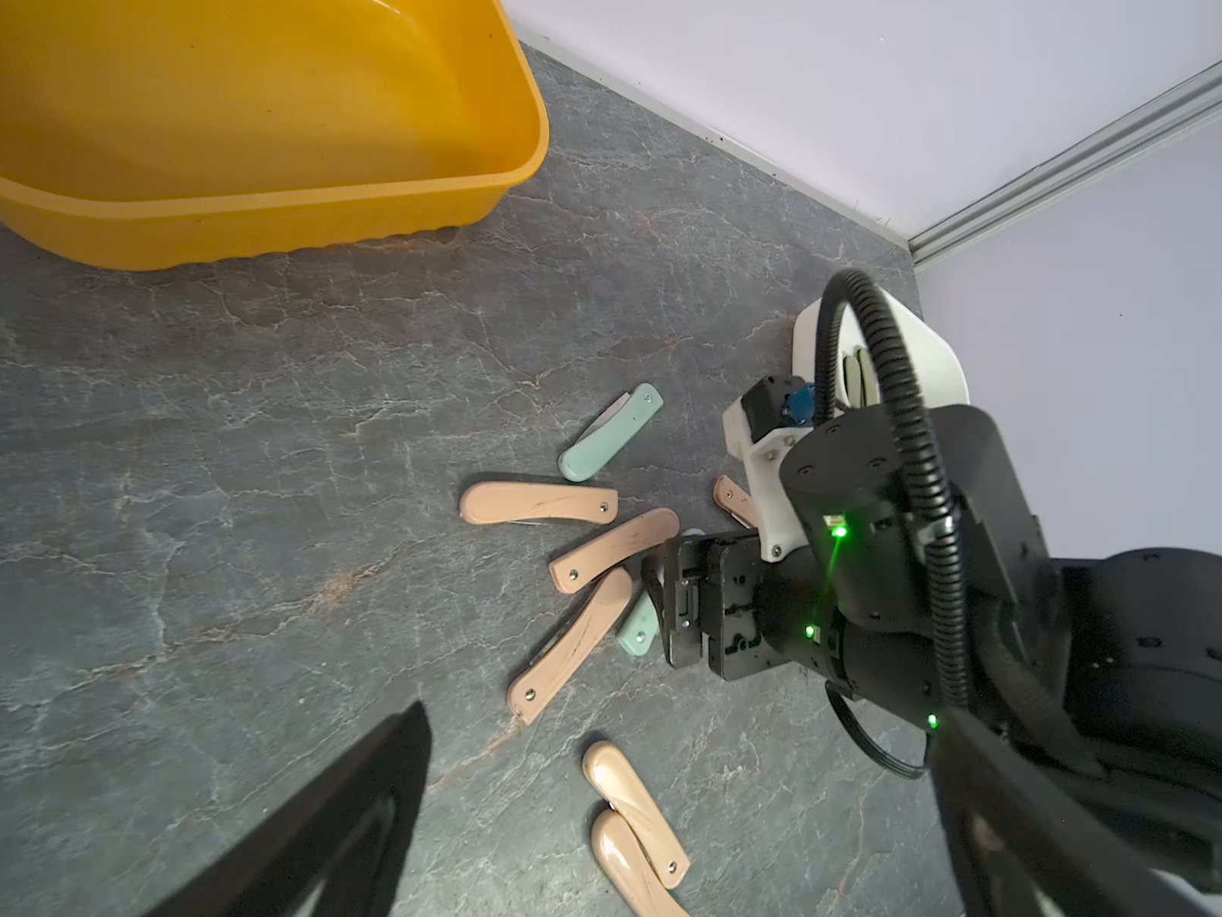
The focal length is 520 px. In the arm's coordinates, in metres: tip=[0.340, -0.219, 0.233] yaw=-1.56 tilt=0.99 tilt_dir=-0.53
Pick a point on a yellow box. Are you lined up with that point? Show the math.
Yellow box: at (161, 135)
Going straight down, the gripper lands at: (398, 680)
Gap right in the picture ~ -0.138 m
Gap up in the picture ~ 0.228 m
Picture right, in the arm's axes = (cos(yaw), sin(yaw)) = (cos(-1.56), sin(-1.56)) = (0.011, -1.000)
Picture up, in the arm's axes = (-sin(yaw), cos(yaw)) = (1.000, 0.011)
Move = gap right * picture right + gap up * picture up = -0.138 * (0.011, -1.000) + 0.228 * (1.000, 0.011) = (0.226, 0.141) m
New position = tip + move = (0.340, -0.219) + (0.226, 0.141) = (0.566, -0.078) m
Length of the move = sqrt(0.226**2 + 0.141**2) = 0.266 m
Lined up (within 0.02 m)? 0.266 >= 0.02, so no
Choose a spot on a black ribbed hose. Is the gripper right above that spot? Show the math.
Black ribbed hose: at (925, 482)
Going straight down, the gripper lands at: (398, 680)
Gap right in the picture ~ 0.069 m
Gap up in the picture ~ 0.053 m
Picture right, in the arm's axes = (cos(yaw), sin(yaw)) = (cos(-1.56), sin(-1.56)) = (0.011, -1.000)
Picture up, in the arm's axes = (-sin(yaw), cos(yaw)) = (1.000, 0.011)
Move = gap right * picture right + gap up * picture up = 0.069 * (0.011, -1.000) + 0.053 * (1.000, 0.011) = (0.054, -0.068) m
New position = tip + move = (0.340, -0.219) + (0.054, -0.068) = (0.394, -0.287) m
Length of the move = sqrt(0.054**2 + (-0.068)**2) = 0.087 m
Lined up (within 0.02 m)? 0.087 >= 0.02, so no
